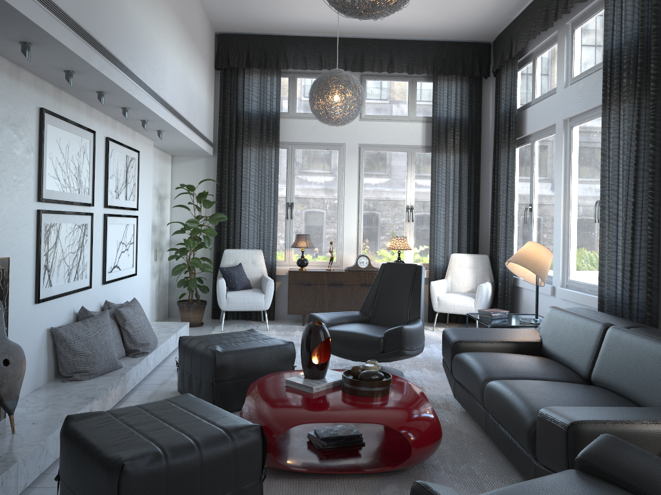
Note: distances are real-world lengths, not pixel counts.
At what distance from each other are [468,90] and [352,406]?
504 centimetres

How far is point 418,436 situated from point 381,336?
1433 millimetres

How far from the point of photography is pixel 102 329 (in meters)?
3.61

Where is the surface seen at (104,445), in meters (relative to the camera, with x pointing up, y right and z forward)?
(-0.73, -0.74, 1.88)

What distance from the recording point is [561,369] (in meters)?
3.13

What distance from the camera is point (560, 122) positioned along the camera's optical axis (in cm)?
508

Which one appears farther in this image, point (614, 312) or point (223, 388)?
point (614, 312)

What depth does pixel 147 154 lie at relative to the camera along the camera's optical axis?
5310mm

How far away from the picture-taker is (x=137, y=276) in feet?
16.7

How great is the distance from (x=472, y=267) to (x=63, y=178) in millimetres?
4451

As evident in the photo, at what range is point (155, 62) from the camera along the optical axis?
13.4 ft

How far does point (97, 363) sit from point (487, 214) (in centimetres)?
479

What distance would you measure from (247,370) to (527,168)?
393 centimetres

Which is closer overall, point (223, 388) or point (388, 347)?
point (223, 388)

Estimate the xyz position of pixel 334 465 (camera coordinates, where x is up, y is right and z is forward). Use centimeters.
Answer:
(-109, 2, 257)

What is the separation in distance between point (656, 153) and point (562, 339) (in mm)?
1324

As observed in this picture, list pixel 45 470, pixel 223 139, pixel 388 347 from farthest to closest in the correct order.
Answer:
pixel 223 139
pixel 388 347
pixel 45 470

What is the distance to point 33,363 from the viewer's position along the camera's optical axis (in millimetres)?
3158

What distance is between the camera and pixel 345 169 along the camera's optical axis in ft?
22.1

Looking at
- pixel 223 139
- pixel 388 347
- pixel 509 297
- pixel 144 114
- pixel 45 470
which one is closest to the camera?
pixel 45 470

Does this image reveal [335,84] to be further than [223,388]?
Yes

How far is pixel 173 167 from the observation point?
6.66m

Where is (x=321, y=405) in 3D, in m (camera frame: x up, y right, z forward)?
(-0.81, -0.04, 2.55)
